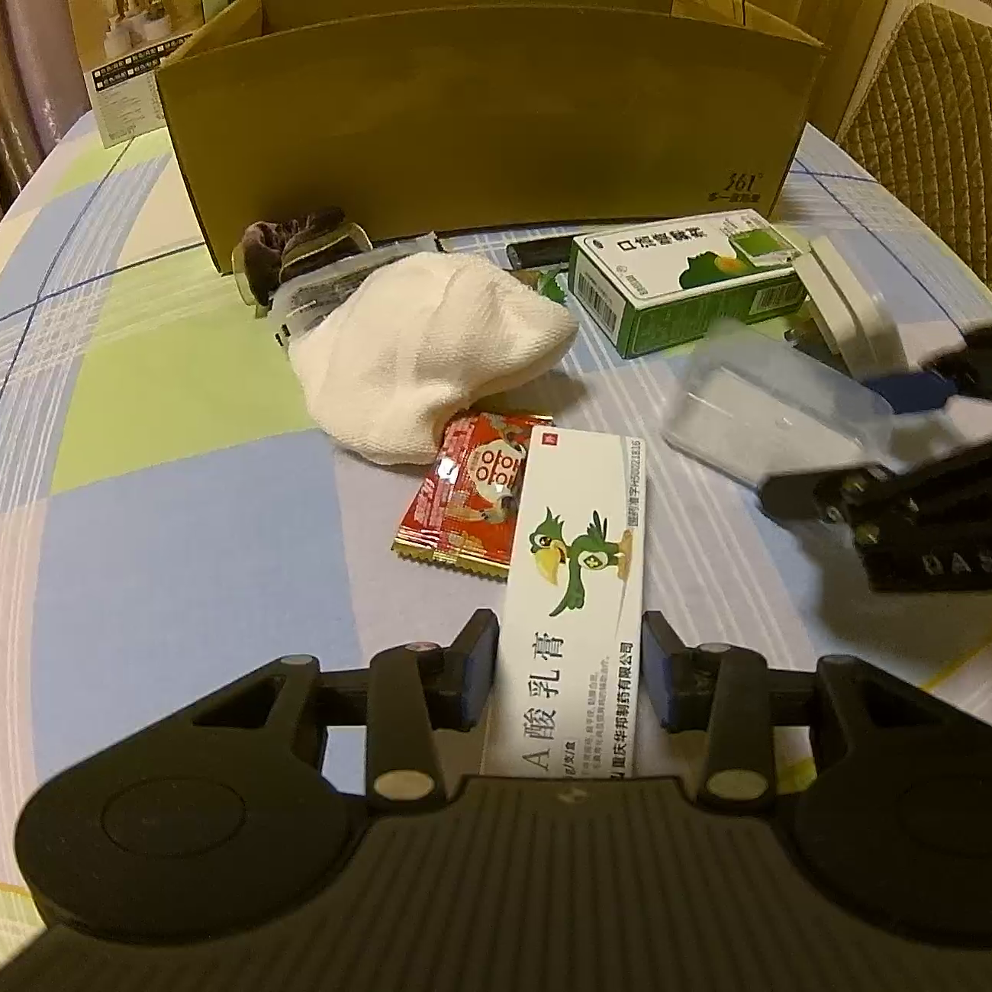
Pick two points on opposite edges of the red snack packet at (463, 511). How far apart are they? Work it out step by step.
Real size ≈ 5.5 cm
Edges: (448, 565), (491, 414)
Size in the image = √((491 − 448)² + (565 − 414)²) = 157 px
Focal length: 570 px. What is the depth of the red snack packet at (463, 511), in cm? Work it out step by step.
Distance from the camera = focal length × real size ÷ size in the image = 570 × 5.5 ÷ 157 = 20.0 cm
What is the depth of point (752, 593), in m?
0.19
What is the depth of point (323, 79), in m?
0.18
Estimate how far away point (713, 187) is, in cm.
29.5
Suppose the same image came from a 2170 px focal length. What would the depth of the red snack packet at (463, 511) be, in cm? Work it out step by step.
Distance from the camera = focal length × real size ÷ size in the image = 2170 × 5.5 ÷ 157 = 76.0 cm
